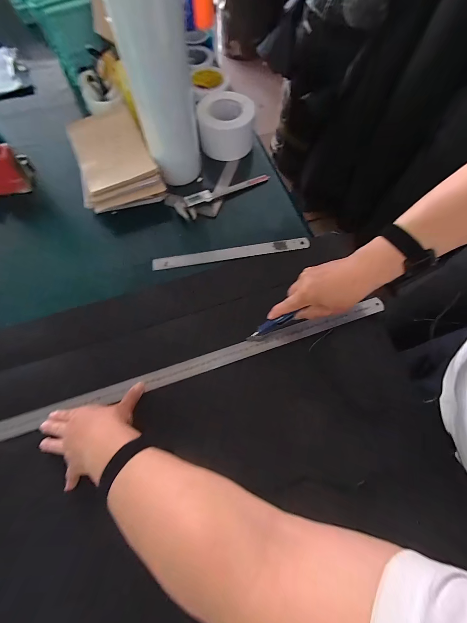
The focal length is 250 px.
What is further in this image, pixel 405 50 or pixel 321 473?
pixel 405 50

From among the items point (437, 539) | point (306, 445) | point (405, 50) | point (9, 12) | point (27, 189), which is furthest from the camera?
point (9, 12)

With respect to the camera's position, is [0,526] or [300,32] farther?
[300,32]

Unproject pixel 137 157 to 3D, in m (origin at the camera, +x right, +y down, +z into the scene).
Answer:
(-0.214, -0.341, 0.553)

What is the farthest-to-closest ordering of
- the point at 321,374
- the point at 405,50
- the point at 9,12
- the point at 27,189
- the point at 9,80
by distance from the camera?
the point at 9,12, the point at 405,50, the point at 9,80, the point at 27,189, the point at 321,374

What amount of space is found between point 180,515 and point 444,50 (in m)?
1.44

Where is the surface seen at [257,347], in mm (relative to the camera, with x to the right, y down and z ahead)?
(43, 65, 448)

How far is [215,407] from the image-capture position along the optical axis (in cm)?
40.2

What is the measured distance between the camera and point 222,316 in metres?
0.47

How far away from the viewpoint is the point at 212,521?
181mm

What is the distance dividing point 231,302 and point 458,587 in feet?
1.31

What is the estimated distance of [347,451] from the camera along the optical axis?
1.167 feet

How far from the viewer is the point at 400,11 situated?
77.8cm

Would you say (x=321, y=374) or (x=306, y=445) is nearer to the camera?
(x=306, y=445)

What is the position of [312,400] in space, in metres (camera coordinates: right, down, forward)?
(0.130, 0.145, 0.408)

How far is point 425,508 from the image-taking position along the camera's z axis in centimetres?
29.4

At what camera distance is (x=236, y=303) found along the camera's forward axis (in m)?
0.47

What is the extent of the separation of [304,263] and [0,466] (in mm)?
713

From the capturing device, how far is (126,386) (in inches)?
16.61

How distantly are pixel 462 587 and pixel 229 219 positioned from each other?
0.58 meters

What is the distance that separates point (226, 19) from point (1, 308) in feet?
8.67

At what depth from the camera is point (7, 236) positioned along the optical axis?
62.3 centimetres
